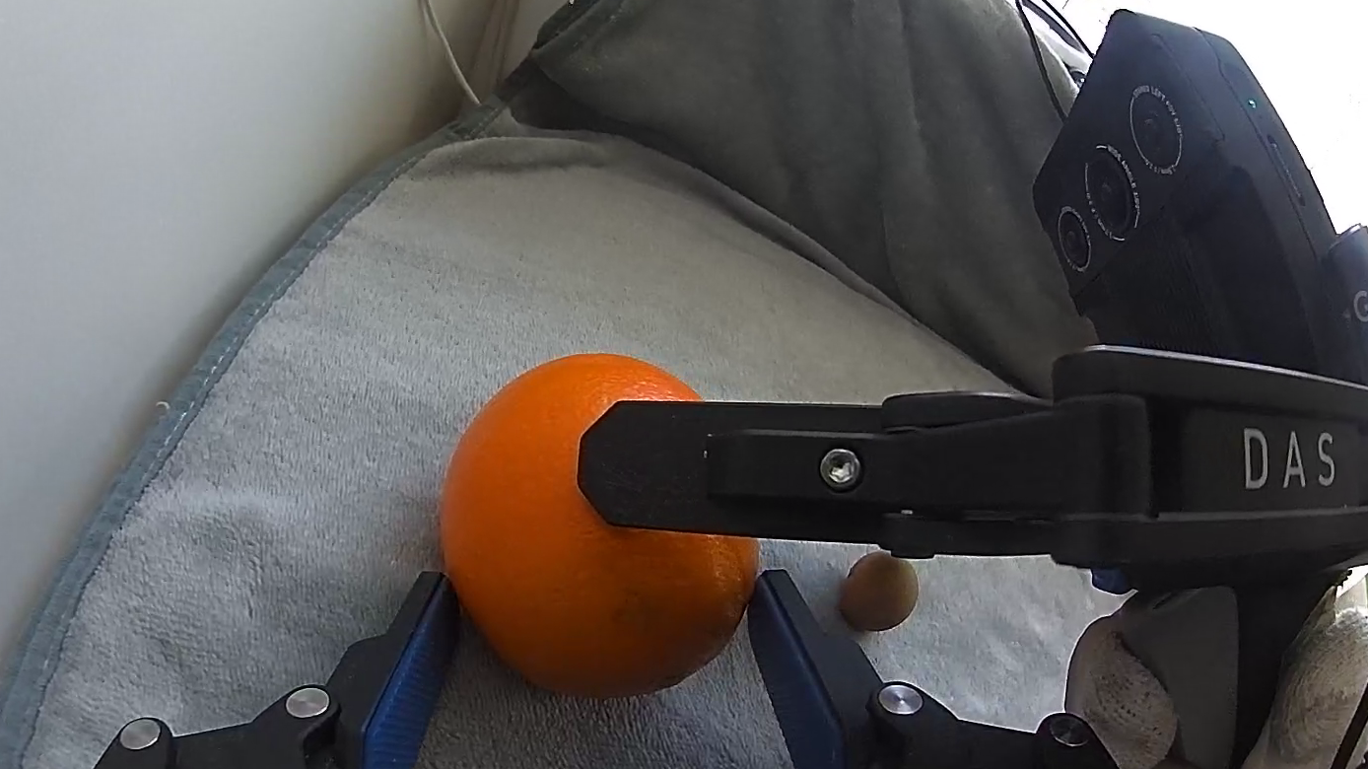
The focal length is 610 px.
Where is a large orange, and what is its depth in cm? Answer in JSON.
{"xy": [585, 604], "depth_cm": 9.5}
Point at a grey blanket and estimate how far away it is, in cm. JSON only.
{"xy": [810, 204], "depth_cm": 31.5}
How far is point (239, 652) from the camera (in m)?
0.10
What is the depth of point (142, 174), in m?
0.09
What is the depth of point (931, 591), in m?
0.19
